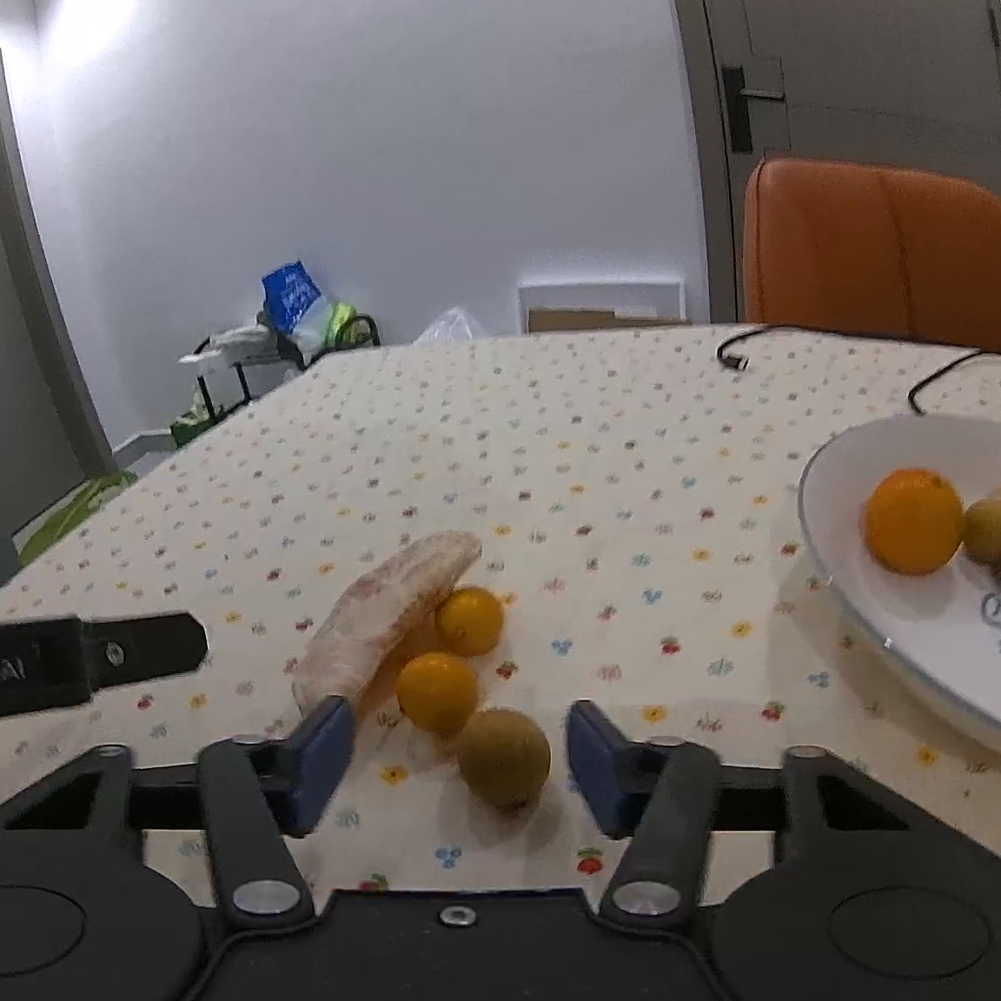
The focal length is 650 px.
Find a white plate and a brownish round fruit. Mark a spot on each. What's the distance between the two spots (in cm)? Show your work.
White plate: pixel (992, 662), depth ≈ 16.1 cm
Brownish round fruit: pixel (505, 752), depth ≈ 16.4 cm
Difference across the image ≈ 16.7 cm
Depth difference = 16.4 - 16.1 = 0.3 cm
Total distance = √(difference across the image² + depth difference²) = √(16.7² + 0.3²) = 16.7 cm
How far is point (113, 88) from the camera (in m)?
1.640
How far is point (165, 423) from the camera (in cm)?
247.6
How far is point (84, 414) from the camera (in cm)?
233.5
